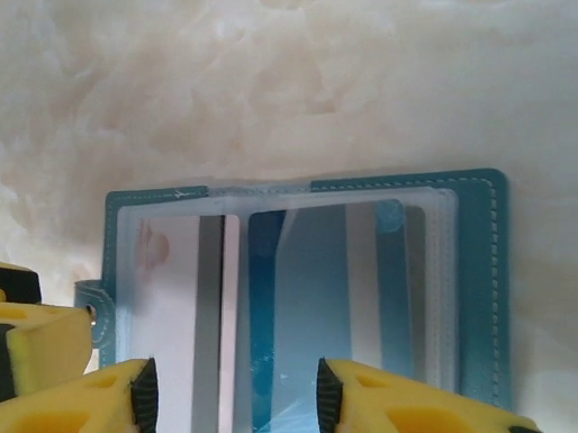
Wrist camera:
- Need depth of the card holder near (x=458, y=208) from the camera. [m] No need to be exact.
- About 0.12 m.
- which direction should the robot hand go, and how much, to face the card holder near (x=458, y=208) straight on
[m] No need to be exact.
- Go 0.06 m right and 0.02 m up.
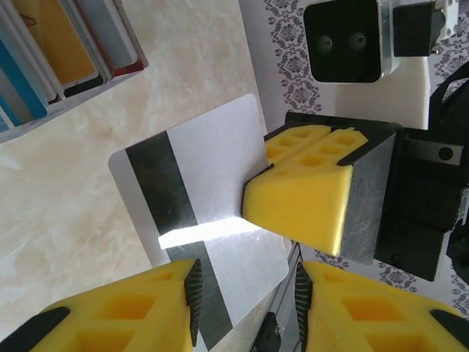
- Need depth of the blue credit card near (x=36, y=106) from the camera. [m] No need to be exact.
- About 0.17 m.
- which direction should the robot hand go, and how much, to face the blue credit card near (x=36, y=106) straight on
[m] No need to be exact.
- Go 0.11 m left and 0.02 m up.
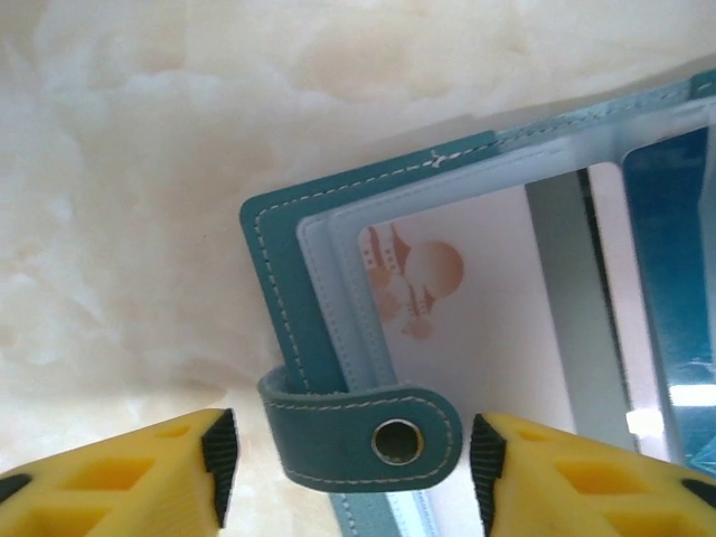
- Need depth of the blue credit card from the camera. [m] No need to be exact.
- About 0.09 m.
- which direction should the robot hand go, and how much, to face the blue credit card straight on
[m] No need to be exact.
- Go 0.06 m right and 0.05 m up.
